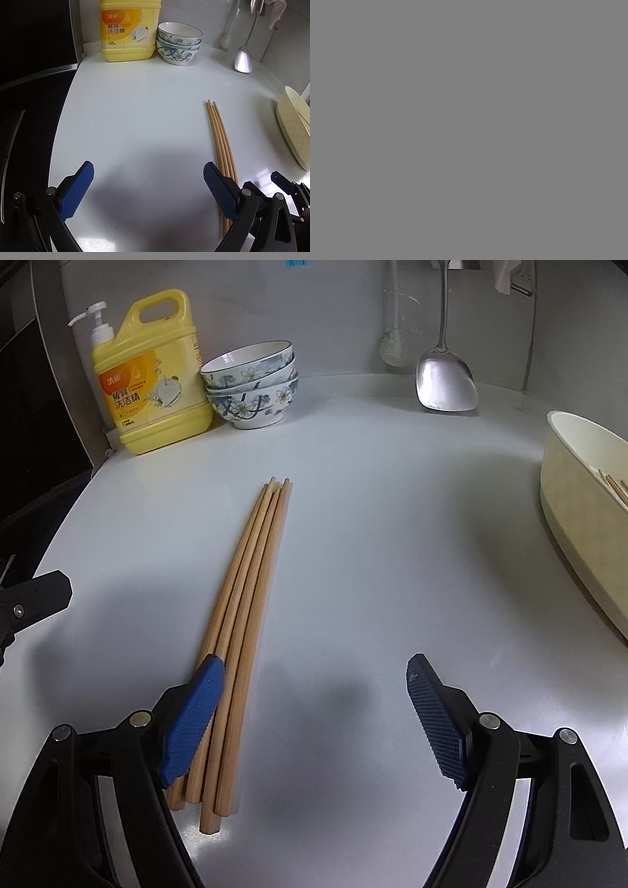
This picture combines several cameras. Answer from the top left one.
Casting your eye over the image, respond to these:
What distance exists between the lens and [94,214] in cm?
12.4

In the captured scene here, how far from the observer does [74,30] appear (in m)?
0.225

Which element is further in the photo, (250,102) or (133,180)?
(250,102)

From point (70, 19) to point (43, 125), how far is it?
9.39 inches

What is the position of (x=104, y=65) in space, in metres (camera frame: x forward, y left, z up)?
(0.303, 0.125, 0.151)

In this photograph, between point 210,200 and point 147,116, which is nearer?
point 210,200

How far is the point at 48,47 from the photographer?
22.1cm

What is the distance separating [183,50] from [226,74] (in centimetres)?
17.8

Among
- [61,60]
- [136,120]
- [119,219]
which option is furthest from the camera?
[61,60]

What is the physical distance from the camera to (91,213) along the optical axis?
0.124m

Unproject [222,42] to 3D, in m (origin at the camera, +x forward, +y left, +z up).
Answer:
(0.376, -0.244, 0.293)

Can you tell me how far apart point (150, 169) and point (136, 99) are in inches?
5.12

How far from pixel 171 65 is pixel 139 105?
17.6 cm

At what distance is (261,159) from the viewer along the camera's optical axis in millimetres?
198

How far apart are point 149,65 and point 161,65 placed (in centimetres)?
2.9

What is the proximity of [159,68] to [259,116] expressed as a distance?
285 mm

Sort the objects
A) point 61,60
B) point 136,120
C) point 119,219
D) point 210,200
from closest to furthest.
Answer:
point 119,219
point 210,200
point 136,120
point 61,60

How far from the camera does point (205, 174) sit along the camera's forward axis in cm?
10.9

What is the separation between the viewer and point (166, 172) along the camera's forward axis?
170 mm

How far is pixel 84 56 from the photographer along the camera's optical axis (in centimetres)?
33.3

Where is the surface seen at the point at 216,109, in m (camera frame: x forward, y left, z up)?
(0.252, -0.122, 0.032)

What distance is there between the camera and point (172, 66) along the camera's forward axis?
0.334 meters

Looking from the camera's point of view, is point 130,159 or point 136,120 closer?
point 130,159
